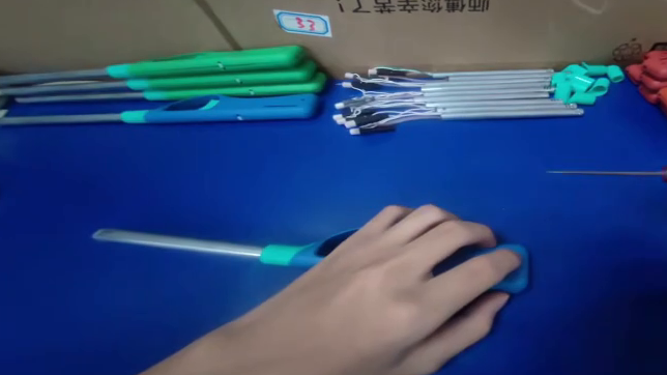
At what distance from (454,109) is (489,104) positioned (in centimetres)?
3.5

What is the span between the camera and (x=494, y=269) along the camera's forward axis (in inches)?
5.87

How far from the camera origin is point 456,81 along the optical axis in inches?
12.06

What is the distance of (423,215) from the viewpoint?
7.02 inches

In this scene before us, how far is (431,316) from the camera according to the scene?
14.0cm

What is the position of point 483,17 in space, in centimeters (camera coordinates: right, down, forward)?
(12.2, -19.9, 24.9)

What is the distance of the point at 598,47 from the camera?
0.247 metres

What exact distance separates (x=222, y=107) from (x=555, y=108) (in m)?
0.302

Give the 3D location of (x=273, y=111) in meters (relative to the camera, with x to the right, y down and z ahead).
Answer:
(-0.049, -0.090, 0.331)

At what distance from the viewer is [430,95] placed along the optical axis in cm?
30.2

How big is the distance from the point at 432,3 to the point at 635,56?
22.5 cm

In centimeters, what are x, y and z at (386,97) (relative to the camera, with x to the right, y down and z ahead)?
(4.6, -11.3, 31.7)

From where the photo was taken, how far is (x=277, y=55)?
31.7cm

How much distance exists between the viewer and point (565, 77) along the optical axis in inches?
10.39

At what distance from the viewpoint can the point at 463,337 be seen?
167 millimetres

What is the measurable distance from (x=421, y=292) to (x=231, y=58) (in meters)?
0.307
